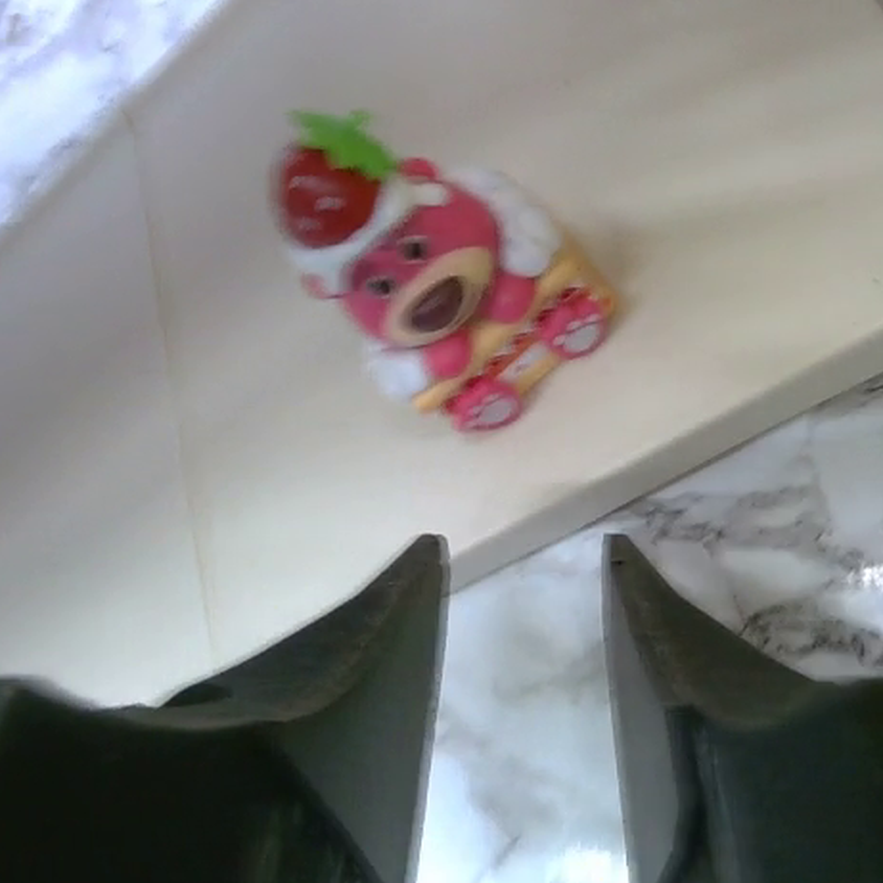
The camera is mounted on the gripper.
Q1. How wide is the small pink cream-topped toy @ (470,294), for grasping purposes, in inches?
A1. 1.7in

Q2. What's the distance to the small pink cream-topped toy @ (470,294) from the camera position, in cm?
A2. 15.0cm

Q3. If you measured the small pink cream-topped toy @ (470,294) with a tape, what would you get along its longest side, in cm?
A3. 7.6cm

